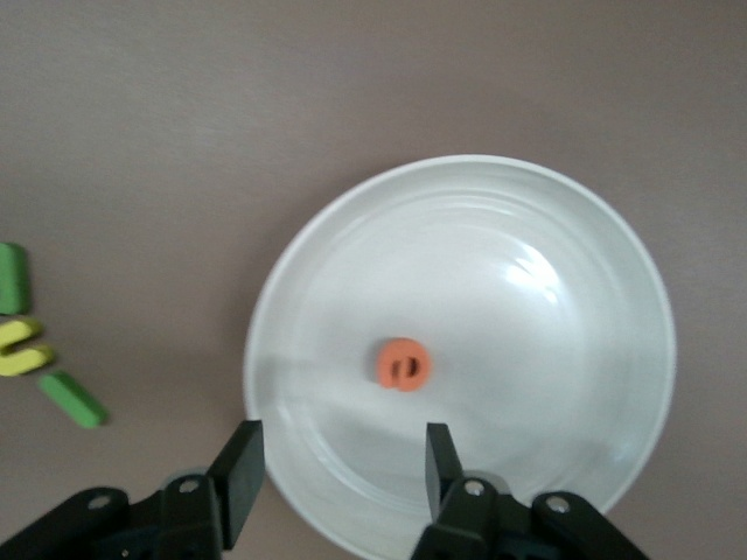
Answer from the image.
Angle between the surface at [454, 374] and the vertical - 89 deg
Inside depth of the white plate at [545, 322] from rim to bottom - 0.8 inches
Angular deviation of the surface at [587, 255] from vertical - 60 deg
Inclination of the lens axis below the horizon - 82 deg
